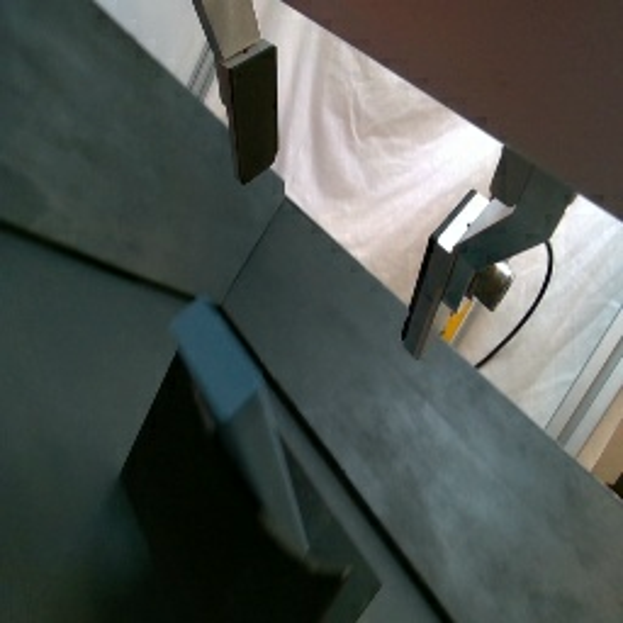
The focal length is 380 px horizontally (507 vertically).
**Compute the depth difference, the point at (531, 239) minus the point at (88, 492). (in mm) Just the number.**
-96

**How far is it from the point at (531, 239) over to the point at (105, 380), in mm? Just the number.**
260

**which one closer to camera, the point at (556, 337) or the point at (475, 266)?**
point at (475, 266)

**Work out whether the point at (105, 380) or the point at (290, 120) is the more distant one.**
point at (290, 120)

